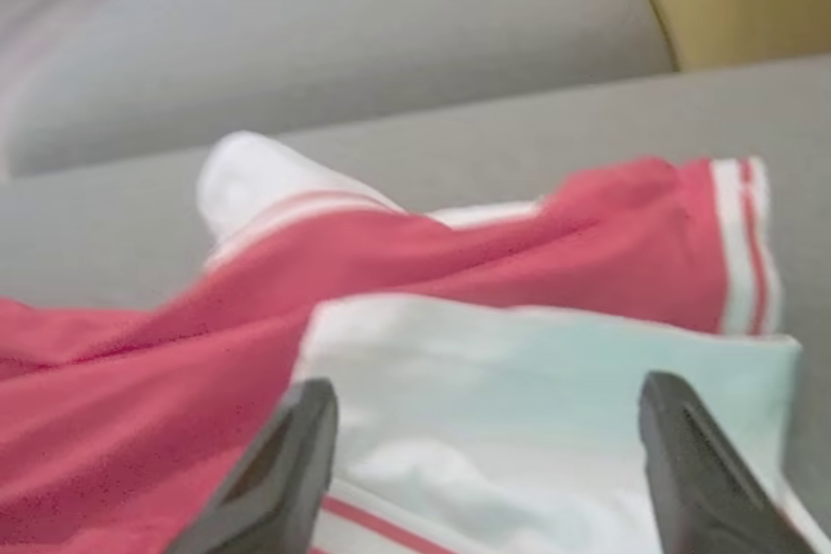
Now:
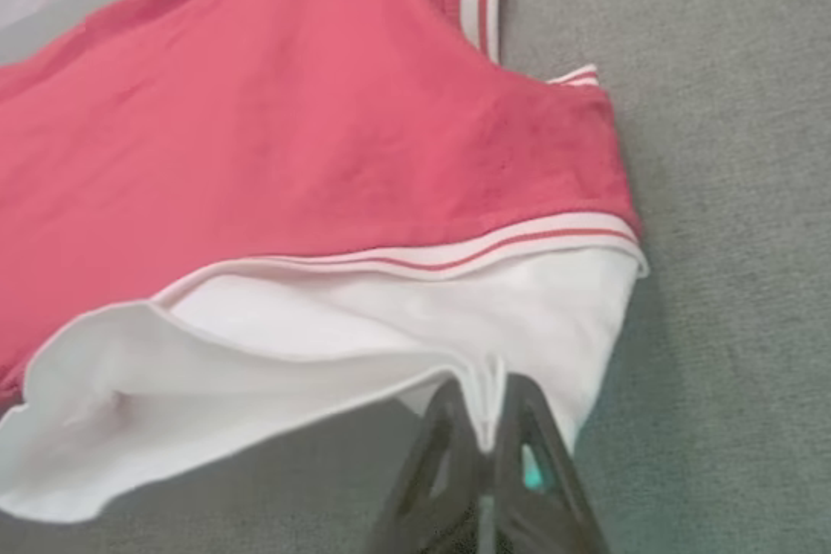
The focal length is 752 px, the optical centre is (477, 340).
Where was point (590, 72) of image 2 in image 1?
hidden
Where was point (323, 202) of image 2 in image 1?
out of view
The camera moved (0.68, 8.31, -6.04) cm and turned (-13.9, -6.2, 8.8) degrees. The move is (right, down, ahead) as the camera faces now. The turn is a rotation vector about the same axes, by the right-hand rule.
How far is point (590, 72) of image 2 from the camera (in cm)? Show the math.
Same point in image 1: hidden, so can't triangulate
Estimated depth ≈ 25.9 cm
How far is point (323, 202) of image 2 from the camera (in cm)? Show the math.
Same point in image 1: out of view, so can't triangulate
Estimated depth ≈ 24.8 cm
